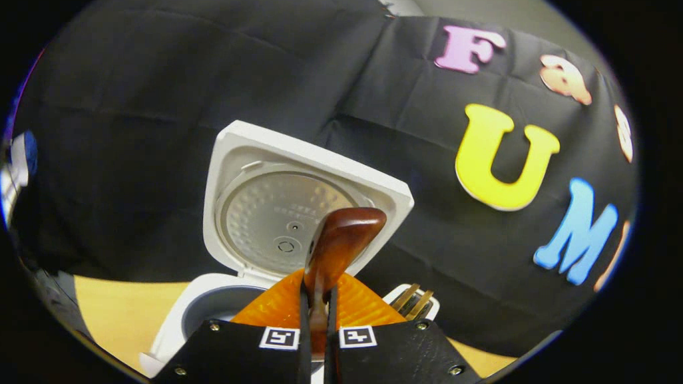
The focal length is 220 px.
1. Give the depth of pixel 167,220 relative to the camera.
about 60.3 centimeters
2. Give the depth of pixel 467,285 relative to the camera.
about 57.7 centimeters
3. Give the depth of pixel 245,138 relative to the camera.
about 18.5 centimeters
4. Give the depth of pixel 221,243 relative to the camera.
about 25.7 centimeters
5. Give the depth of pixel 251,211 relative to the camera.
about 24.7 centimeters
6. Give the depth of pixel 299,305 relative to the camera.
about 9.3 centimeters
